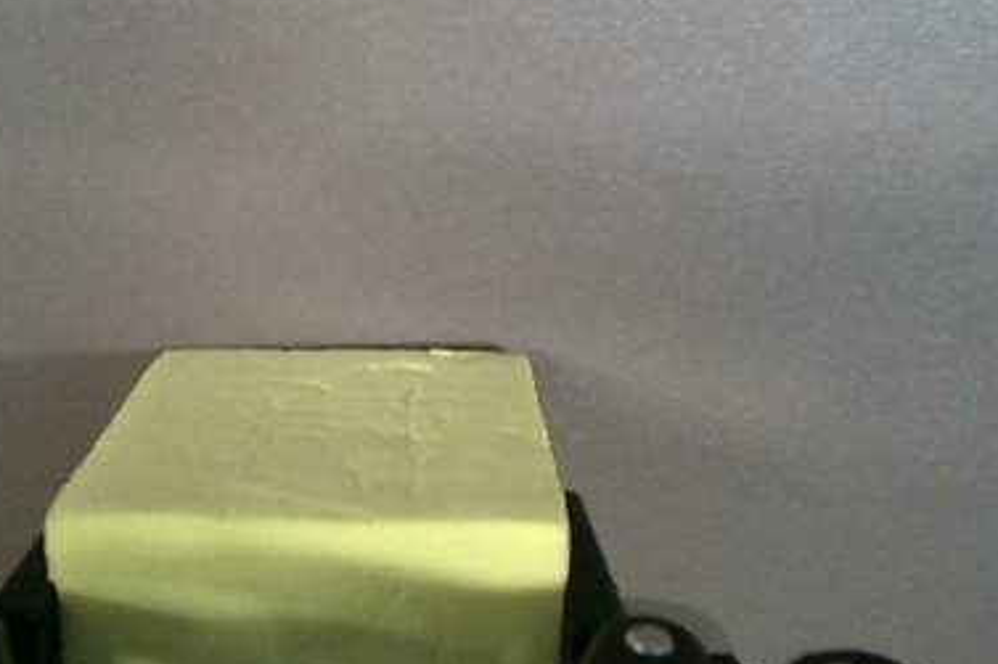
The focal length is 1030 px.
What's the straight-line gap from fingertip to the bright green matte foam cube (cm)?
5.0cm.
